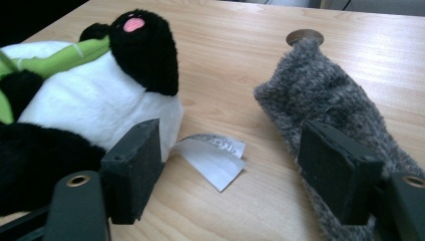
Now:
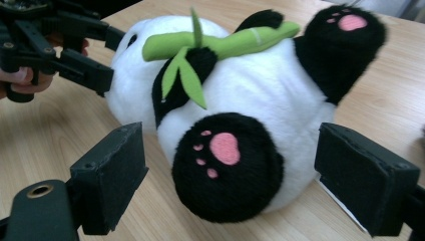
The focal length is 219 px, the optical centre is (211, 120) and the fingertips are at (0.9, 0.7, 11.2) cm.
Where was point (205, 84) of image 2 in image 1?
[31, 101]
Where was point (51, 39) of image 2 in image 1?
out of view
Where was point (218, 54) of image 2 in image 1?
[41, 73]
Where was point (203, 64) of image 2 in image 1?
[19, 85]
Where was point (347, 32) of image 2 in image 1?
[129, 33]
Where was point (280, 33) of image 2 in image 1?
[105, 42]
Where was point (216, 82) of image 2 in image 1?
[36, 98]
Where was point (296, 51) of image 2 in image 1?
[114, 55]
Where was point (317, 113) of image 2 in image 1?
[139, 104]
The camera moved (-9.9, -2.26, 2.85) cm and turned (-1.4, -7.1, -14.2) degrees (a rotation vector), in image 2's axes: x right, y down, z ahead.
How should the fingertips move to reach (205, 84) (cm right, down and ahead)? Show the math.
Match in image 1: (31, 101)
Lens distortion: small
Without the rotation = (31, 101) rotated by (1.4, 7.1, 14.2) degrees = (81, 60)
Disparity in x = 81 − 205 = -124 px
Pixels from centre = 81 − 211 = -130 px
Depth = (focal length × move right − pixels from centre × move ahead) / disparity = (219 × (-9.9) − (-130) × 2.85) / (-124) = (-2168.1 − (-370.5)) / (-124) = -1797.6 / (-124) = 14.5 cm
Right of the camera = (x − centre x) × depth / focal length = (205 − 211) × 14.5 / 219 = -0.4 cm
Down from the camera = (y − centre y) × depth / focal length = (84 − 120) × 14.5 / 219 = -2.4 cm
From the fingertips = (right, down, depth) − fingertips = (-0.4, -2.4, 14.5) − (0.9, 0.7, 11.2) = (-1.3, -3.1, 3.3) cm
Between the fingers? no
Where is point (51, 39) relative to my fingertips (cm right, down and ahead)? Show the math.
Match in image 1: out of view, so can't triangulate
Depth ≈ 22.6 cm
Right of the camera ≈ -16.8 cm
Down from the camera ≈ -8.4 cm
From the fingertips = (right, down, depth) − fingertips = (-16.8, -8.4, 22.6) − (0.9, 0.7, 11.2) = (-17.7, -9.1, 11.4) cm
Between the fingers? no
